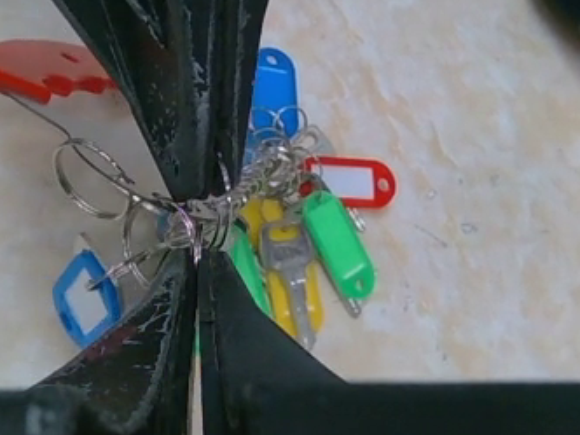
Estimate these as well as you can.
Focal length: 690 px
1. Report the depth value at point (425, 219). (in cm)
33.1 centimeters
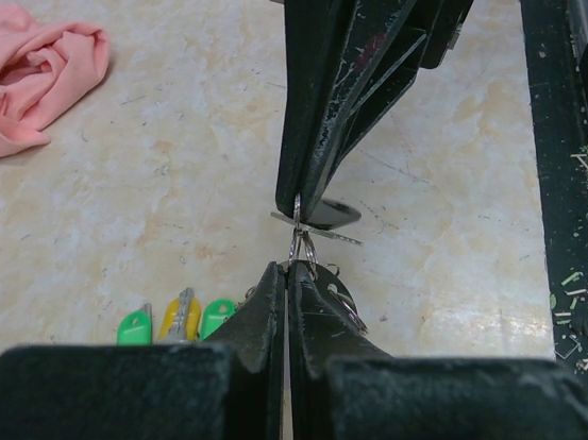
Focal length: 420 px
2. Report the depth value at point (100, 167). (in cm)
34.1 centimeters
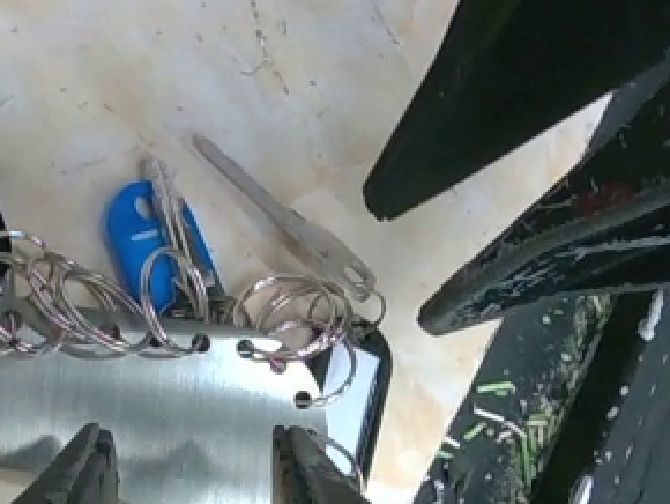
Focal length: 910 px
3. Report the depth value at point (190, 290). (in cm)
19.2 centimeters
